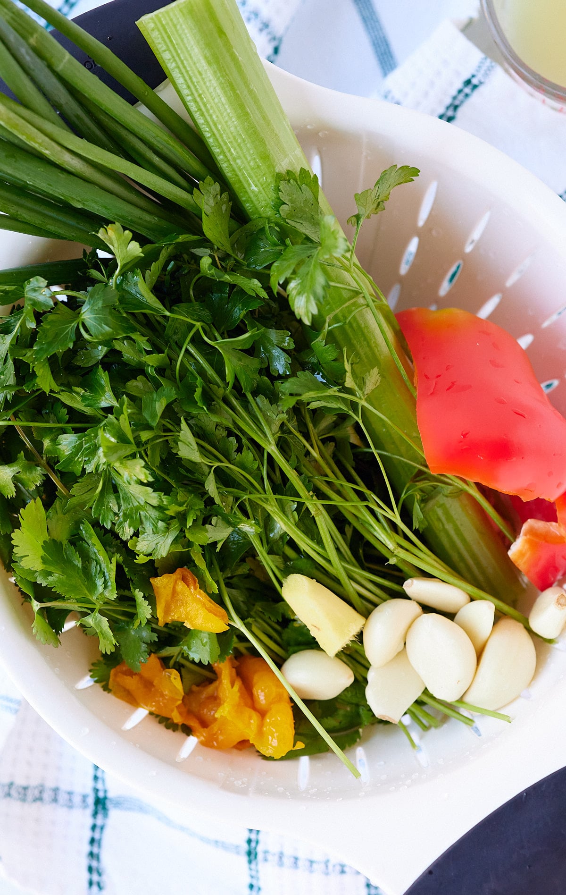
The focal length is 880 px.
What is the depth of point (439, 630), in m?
0.29
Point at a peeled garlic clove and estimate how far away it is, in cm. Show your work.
Pixel: (441, 655)
Edge pixels: (422, 615), (460, 696)
Size in the image = √((460 - 422)² + (696 - 615)²) = 89 px
True size ≈ 2.9 cm
Depth = focal length × true size / size in the image = 880 × 2.9 / 89 = 28.7 cm
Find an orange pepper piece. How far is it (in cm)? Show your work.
Pixel: (241, 709)
Edge pixels: (185, 696), (293, 721)
Size in the image = √((293 - 185)² + (721 - 696)²) = 111 px
True size ≈ 3.8 cm
Depth = focal length × true size / size in the image = 880 × 3.8 / 111 = 30.1 cm
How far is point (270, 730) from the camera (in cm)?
29.9
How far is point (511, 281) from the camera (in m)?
0.32
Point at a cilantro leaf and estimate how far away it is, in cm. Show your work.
Pixel: (381, 192)
Edge pixels: (348, 222), (409, 166)
Size in the image = √((409 - 348)² + (222 - 166)²) = 83 px
True size ≈ 2.4 cm
Depth = focal length × true size / size in the image = 880 × 2.4 / 83 = 25.4 cm
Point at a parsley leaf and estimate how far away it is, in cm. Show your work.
Pixel: (214, 213)
Edge pixels: (206, 177), (229, 253)
Size in the image = √((229 - 206)² + (253 - 177)²) = 79 px
True size ≈ 2.3 cm
Depth = focal length × true size / size in the image = 880 × 2.3 / 79 = 25.6 cm
